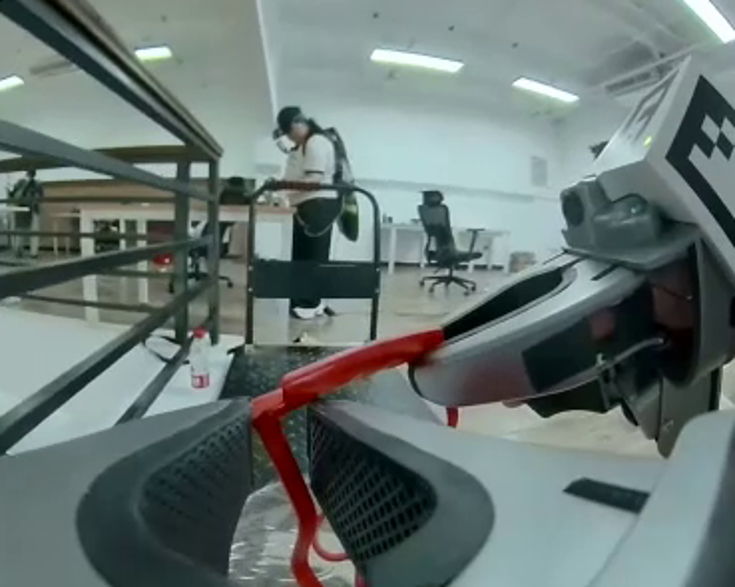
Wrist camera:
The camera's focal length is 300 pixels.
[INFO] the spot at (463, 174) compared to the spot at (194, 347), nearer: The spot at (194, 347).
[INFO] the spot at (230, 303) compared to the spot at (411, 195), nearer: The spot at (230, 303).
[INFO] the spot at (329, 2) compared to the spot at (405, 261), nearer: The spot at (329, 2).
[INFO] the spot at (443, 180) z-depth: 5.4 m.
